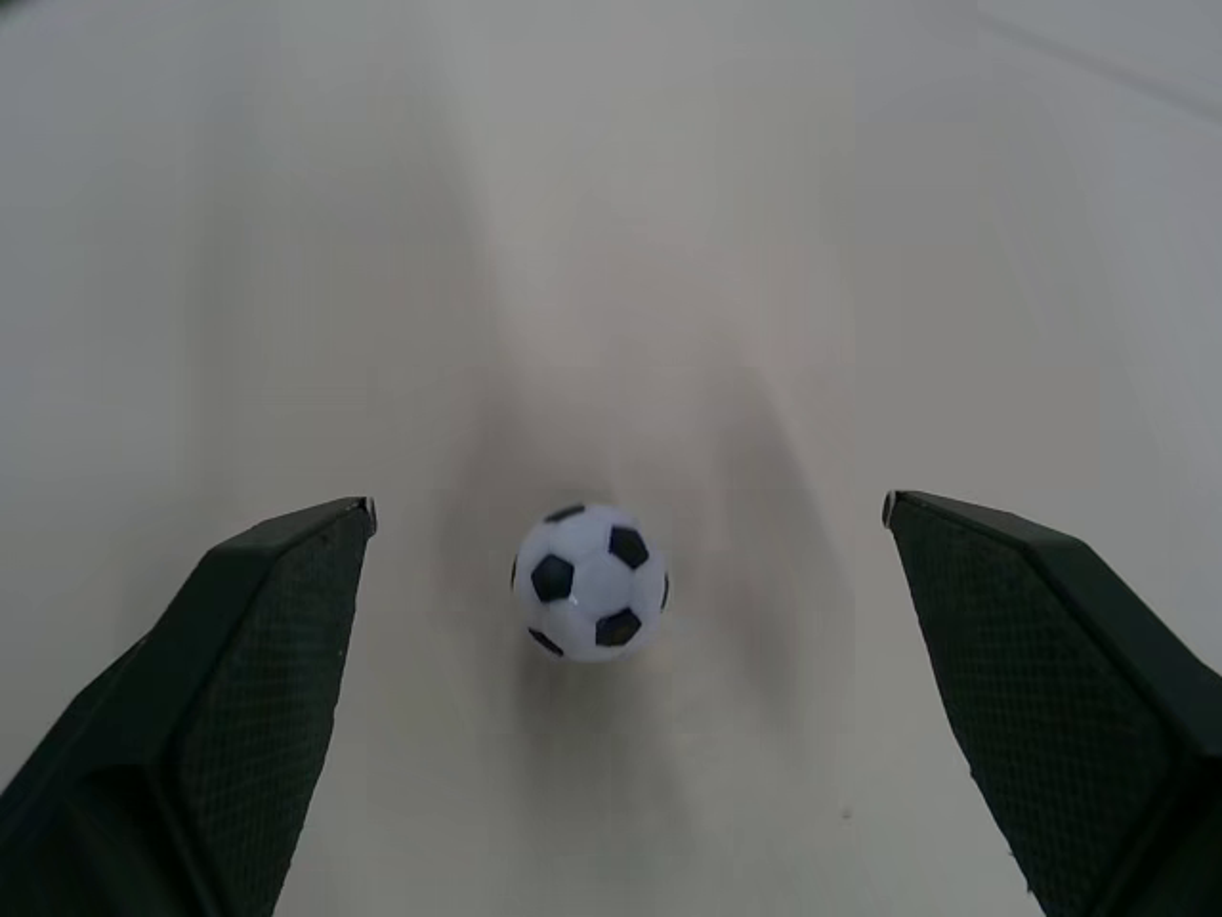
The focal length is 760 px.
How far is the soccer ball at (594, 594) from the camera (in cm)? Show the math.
Real size ≈ 2.5 cm
Edge pixels: (565, 506), (616, 657)
Size in pixels = sqrt((616 - 565)^2 + (657 - 506)^2) = 159 px
Distance = focal length * real size / size in pixels = 760 * 2.5 / 159 = 11.9 cm
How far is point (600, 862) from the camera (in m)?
0.106
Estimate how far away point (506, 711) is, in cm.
11.3
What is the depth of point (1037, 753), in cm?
7.0
